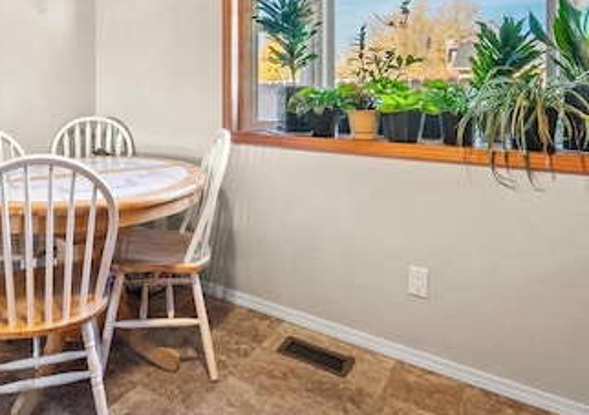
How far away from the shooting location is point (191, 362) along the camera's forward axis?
6.32ft

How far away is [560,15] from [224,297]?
6.26 feet

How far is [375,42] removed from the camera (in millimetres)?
2168

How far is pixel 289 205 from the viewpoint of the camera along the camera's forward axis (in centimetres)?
226

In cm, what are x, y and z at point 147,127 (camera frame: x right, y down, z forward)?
(-91, -49, 258)

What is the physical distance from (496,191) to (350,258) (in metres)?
0.66

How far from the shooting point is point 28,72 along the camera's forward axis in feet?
7.36

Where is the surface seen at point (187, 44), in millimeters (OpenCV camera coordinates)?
(-610, -919, 2360)

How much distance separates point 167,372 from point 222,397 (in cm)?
26

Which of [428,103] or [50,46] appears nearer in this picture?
[428,103]

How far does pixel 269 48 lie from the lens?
2.31 meters

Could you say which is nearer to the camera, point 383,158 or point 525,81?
point 525,81

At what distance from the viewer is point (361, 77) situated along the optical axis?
219cm

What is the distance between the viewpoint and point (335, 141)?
2085 mm

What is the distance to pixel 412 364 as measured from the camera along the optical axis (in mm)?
2104

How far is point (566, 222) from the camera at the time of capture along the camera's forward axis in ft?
5.80

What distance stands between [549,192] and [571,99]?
32 centimetres

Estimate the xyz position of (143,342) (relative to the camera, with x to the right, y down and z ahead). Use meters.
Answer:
(-0.65, 0.55, 1.88)

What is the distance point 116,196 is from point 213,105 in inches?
42.0

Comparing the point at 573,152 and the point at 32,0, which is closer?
the point at 573,152

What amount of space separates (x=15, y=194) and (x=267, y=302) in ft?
4.59
